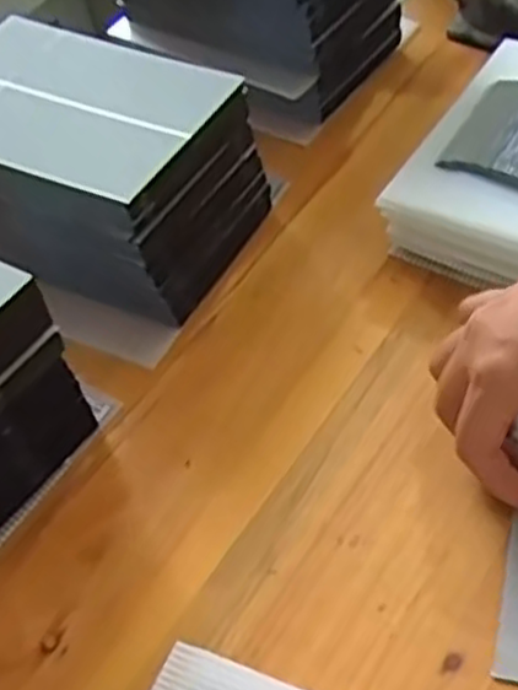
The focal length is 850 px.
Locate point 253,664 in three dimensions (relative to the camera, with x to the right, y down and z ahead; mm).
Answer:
(-2, 132, 345)

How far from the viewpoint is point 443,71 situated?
59.1 cm

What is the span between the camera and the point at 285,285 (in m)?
0.486

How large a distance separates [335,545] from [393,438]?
6.3 cm

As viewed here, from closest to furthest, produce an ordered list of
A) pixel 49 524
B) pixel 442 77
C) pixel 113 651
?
pixel 113 651
pixel 49 524
pixel 442 77

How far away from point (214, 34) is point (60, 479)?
0.317 meters

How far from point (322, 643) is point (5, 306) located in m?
0.189

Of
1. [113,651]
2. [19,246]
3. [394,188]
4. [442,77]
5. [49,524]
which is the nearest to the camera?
[113,651]

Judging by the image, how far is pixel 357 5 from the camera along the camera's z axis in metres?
0.568

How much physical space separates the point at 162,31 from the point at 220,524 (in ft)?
1.195

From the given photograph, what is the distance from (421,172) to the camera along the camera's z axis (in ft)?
1.495

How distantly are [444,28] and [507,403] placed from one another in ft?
1.261

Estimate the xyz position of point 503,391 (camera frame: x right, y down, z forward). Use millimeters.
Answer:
(98, 18, 332)

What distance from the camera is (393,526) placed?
1.244 feet

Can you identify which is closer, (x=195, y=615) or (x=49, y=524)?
(x=195, y=615)

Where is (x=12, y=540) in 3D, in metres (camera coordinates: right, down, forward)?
(-0.114, 0.092, 0.406)

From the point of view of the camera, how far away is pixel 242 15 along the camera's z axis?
0.551m

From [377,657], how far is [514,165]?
10.16 inches

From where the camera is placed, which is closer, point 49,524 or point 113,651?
point 113,651

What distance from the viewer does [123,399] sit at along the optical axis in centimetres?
45.1

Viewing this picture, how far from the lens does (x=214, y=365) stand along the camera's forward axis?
455 mm

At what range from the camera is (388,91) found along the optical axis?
23.04 inches

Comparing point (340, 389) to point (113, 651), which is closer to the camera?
point (113, 651)
